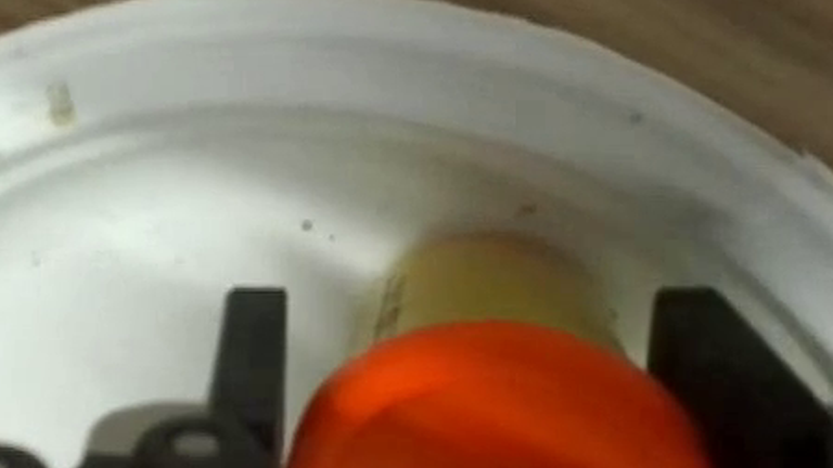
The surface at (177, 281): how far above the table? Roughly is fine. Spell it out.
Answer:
zero millimetres
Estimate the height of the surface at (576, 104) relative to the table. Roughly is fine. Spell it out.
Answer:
twenty millimetres
